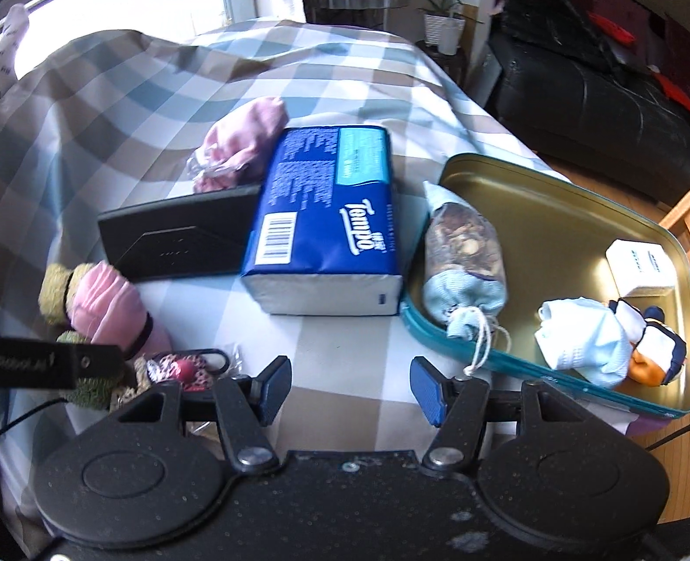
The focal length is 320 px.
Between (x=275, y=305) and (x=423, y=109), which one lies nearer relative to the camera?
(x=275, y=305)

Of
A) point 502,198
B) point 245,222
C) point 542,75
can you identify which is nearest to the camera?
point 245,222

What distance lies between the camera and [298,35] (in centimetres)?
53.1

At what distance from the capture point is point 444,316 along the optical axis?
20.4 cm

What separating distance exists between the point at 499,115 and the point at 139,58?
0.958 m

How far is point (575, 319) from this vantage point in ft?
0.525

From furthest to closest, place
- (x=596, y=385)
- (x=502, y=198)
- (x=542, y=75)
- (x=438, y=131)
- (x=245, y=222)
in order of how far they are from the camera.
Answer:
(x=542, y=75) → (x=438, y=131) → (x=502, y=198) → (x=245, y=222) → (x=596, y=385)

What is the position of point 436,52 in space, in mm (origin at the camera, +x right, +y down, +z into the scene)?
(298, -759, 857)

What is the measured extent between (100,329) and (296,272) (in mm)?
141

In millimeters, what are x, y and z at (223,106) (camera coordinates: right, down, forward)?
(-181, -257, 410)

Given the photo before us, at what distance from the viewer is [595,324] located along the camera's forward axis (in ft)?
0.494

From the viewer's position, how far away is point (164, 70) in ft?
1.354

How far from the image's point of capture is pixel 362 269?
0.185m

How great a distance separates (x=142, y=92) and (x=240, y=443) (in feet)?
1.781

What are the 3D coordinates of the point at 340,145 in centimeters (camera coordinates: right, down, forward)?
(-0.4, -10.8, 24.5)

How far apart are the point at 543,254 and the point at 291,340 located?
229mm

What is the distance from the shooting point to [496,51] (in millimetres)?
770

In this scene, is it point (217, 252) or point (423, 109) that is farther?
point (423, 109)

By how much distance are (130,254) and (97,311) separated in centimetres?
8.6

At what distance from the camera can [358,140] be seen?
0.249 metres

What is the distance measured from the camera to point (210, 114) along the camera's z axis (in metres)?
0.401

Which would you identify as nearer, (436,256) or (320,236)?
(320,236)

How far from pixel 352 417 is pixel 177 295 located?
0.561ft
